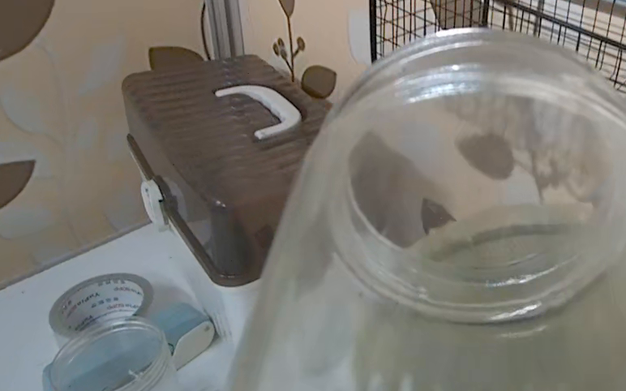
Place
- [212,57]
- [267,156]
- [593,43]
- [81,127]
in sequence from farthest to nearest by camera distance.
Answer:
[212,57] → [81,127] → [267,156] → [593,43]

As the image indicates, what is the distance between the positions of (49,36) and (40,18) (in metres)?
0.022

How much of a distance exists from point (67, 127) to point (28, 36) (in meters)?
0.121

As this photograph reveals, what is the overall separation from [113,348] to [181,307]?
0.141 meters

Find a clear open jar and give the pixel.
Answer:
(477, 339)

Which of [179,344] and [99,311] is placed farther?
[99,311]

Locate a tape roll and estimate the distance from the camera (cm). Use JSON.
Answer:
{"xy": [100, 301], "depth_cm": 73.3}

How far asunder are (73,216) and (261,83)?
355mm

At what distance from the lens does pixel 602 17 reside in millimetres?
409

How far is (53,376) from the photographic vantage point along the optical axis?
52.7 cm

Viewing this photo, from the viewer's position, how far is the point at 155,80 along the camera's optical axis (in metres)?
0.780

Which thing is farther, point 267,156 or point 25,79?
point 25,79

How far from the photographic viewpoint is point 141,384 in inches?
20.97

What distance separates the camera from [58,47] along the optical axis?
81.9 centimetres

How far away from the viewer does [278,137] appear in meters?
0.641

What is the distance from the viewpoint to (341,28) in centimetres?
71.0

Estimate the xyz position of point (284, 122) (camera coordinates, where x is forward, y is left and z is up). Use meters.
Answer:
(0.662, 0.025, 0.080)

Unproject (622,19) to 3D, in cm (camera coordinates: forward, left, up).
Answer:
(39.6, -25.2, 13.6)

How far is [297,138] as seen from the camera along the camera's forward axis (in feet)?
2.098
